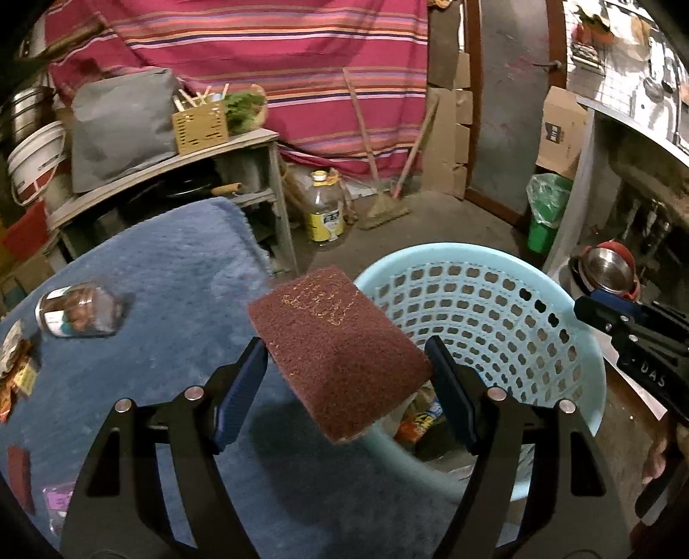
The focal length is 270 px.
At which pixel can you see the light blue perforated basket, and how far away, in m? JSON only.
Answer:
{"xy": [517, 310], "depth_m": 0.264}

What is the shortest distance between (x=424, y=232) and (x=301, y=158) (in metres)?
0.685

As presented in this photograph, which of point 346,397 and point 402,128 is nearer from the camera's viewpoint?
point 346,397

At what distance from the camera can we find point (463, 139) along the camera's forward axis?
4.331 feet

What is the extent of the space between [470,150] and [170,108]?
1.493m

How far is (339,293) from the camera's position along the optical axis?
13.2 centimetres

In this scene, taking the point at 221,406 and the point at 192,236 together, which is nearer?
the point at 221,406

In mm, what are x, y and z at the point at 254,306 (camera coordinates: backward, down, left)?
(-126, 16, 44)

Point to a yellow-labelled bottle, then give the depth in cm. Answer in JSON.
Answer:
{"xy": [325, 211], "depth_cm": 106.8}

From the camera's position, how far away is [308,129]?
1.096 meters

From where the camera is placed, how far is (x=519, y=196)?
3.908ft

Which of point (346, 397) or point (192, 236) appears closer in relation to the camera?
point (346, 397)

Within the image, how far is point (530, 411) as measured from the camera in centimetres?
6.2

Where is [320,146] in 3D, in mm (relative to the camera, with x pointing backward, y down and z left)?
(-1164, -606, 117)

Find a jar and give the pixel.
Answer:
(78,310)

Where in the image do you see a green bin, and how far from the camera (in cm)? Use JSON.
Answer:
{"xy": [547, 211], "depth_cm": 71.9}

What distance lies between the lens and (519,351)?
0.874 ft

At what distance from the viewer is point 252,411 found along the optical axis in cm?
14.1

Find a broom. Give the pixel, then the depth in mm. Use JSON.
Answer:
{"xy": [383, 207], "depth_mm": 1330}

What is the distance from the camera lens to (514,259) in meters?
0.251

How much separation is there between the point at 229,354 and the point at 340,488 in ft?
0.400

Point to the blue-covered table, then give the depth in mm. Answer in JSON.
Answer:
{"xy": [172, 267], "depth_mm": 259}

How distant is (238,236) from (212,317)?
0.165 metres
